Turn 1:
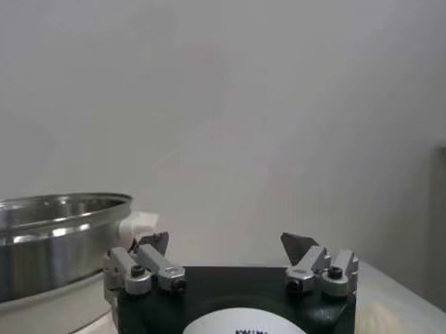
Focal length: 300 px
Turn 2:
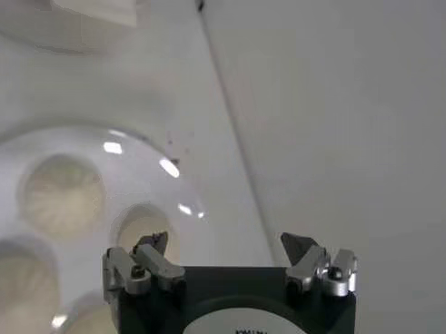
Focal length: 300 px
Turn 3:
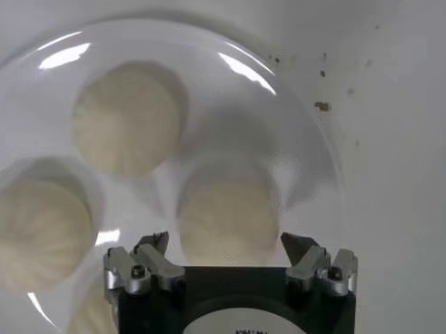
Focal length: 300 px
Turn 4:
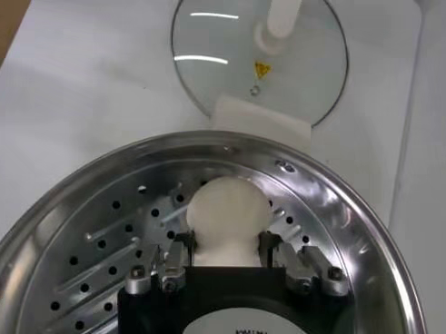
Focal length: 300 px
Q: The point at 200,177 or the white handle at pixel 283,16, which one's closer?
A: It's the point at 200,177.
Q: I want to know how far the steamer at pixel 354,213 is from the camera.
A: 21.5cm or so.
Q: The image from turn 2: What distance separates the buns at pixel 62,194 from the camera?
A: About 28.9cm.
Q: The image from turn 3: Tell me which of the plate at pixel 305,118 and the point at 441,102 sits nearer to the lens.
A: The plate at pixel 305,118, by the look of it.
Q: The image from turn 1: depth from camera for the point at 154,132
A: Somewhere near 69.0cm.
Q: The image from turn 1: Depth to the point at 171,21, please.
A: The depth is 67.9cm.
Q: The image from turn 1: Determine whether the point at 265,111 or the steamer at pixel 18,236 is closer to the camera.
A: The nearer one is the steamer at pixel 18,236.
